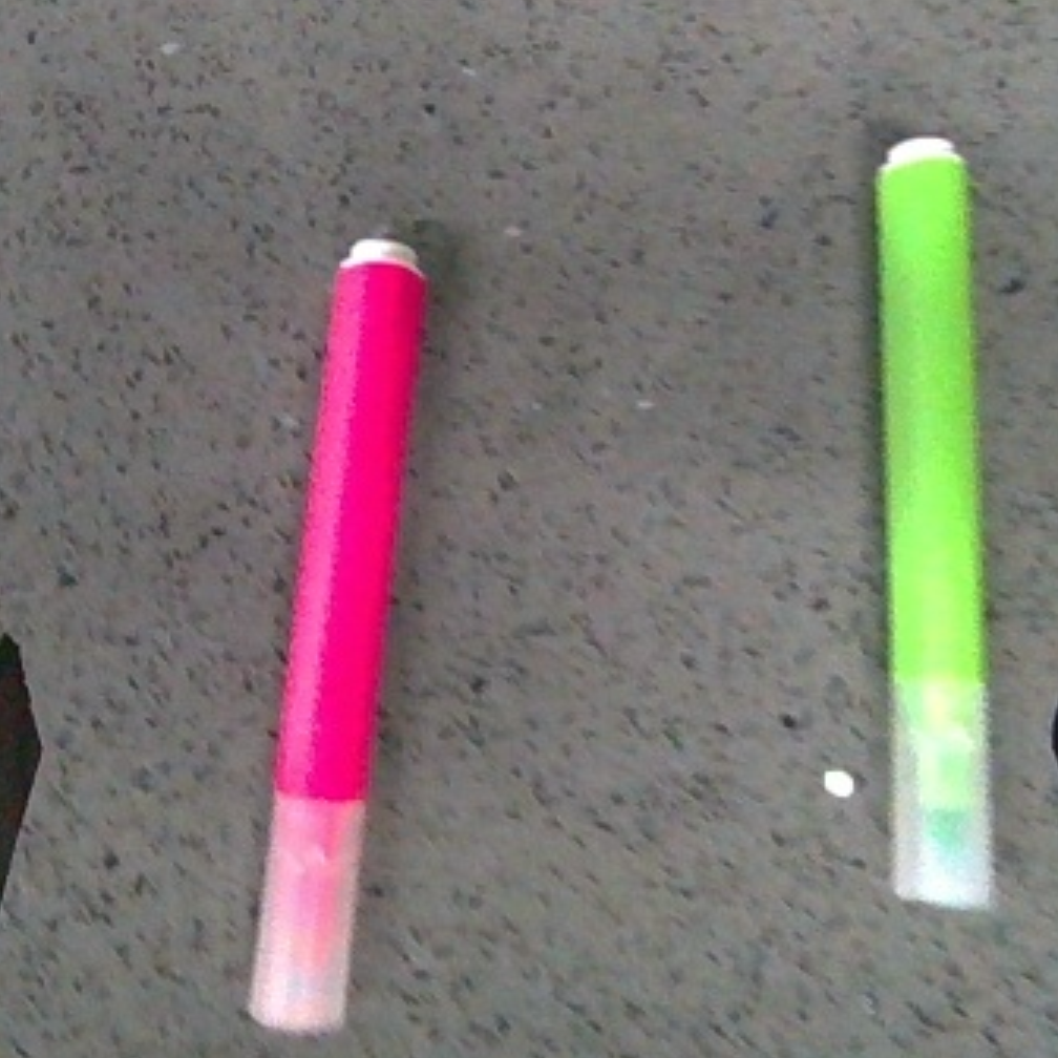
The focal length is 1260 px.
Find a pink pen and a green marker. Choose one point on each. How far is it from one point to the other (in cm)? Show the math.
Pink pen: pixel (379, 288), depth ≈ 21.8 cm
Green marker: pixel (917, 193), depth ≈ 22.0 cm
Gap in the image plane ≈ 9.6 cm
Depth gap = 22.0 - 21.8 = 0.2 cm
Total distance = √(gap in the image plane² + depth gap²) = √(9.6² + 0.2²) = 9.6 cm
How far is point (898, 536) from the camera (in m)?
0.210
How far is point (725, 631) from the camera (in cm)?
21.6
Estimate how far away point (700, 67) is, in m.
0.241
